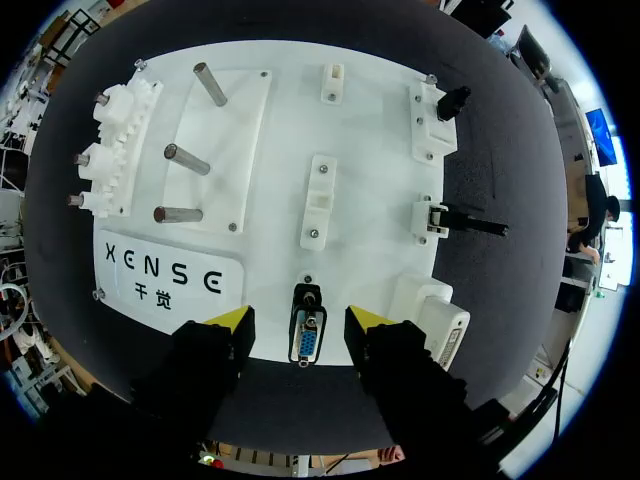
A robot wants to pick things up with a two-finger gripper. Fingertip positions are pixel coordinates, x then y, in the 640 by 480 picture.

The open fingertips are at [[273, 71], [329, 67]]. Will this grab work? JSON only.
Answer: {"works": false, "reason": "finger_hits_object"}

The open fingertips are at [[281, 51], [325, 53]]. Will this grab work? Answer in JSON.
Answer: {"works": false, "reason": "misses"}

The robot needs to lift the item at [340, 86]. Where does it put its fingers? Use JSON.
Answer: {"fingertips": [[308, 77], [355, 83]]}

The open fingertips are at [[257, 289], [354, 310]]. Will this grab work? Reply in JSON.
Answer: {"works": true}

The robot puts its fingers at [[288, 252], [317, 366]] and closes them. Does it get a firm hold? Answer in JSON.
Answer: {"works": true}

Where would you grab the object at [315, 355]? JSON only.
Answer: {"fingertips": [[270, 314], [335, 317]]}

